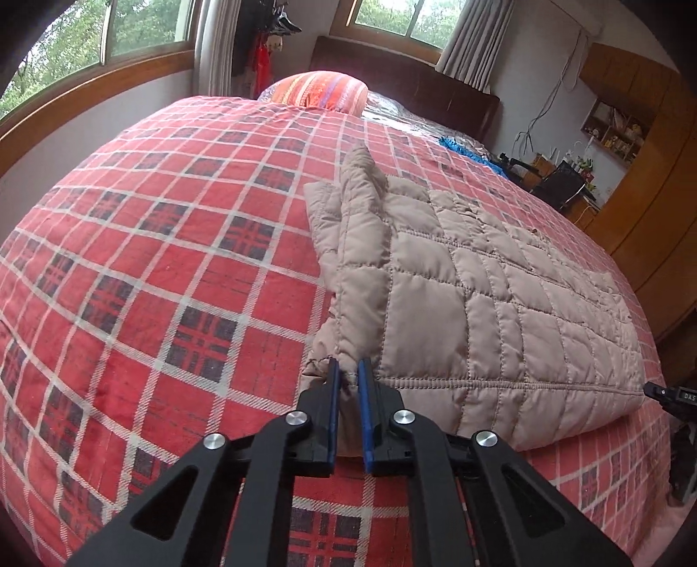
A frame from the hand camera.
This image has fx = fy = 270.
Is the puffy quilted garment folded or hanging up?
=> Folded
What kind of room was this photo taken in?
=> Bedroom
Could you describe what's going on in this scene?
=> A black two-fingered gripper reaches toward a beige quilted garment lying on a red plaid cover. Behind it are a striped pillow, a dark headboard and windows with trees outside. Wooden cabinets and a cluttered shelf stand on the right.
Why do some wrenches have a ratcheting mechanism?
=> It lets you keep turning a fastener without lifting the wrench off and repositioning it after each stroke.
How much extra distance from the camera does the striped pillow @ (323,90) have compared with the quilted beige jacket @ (479,297)? Round it. Write numbers in words.
=> Eighty-five centimetres
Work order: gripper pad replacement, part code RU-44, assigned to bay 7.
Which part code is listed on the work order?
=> RU-44
